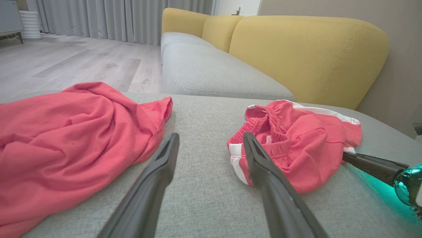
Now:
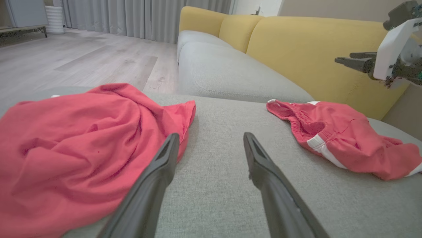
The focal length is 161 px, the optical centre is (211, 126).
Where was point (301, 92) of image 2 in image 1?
[279, 87]
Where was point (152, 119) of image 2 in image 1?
[125, 114]
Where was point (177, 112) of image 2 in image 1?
[154, 109]
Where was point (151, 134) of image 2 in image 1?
[124, 127]
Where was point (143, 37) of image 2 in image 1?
[126, 40]
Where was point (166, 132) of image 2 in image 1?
[141, 125]
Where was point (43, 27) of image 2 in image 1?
[18, 33]
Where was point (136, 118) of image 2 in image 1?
[109, 113]
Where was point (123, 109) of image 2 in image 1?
[96, 105]
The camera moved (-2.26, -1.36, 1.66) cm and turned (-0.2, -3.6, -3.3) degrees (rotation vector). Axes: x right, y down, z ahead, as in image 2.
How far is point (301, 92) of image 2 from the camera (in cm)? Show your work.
Same point in image 1: (279, 87)
Lens distortion: small
Corrected for the turn = (279, 87) rotated by (0.2, 3.6, 3.3) degrees = (294, 90)
Parallax in x = 294 − 301 = -7 px, too small to triangulate
Estimated depth ≈ 69.4 cm
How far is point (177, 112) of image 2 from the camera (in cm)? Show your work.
Same point in image 1: (154, 109)
Lens distortion: small
Corrected for the turn = (154, 109) rotated by (0.2, 3.6, 3.3) degrees = (166, 106)
Parallax in x = 166 − 177 = -11 px
Pixels from centre = 166 − 211 = -45 px
Depth = (focal length × move right − pixels from centre × move ahead) / parallax = (161 × (-2.26) − (-45) × 1.66) / (-11) = (-363.86 − (-74.7)) / (-11) = -289.16 / (-11) = 26.3 cm
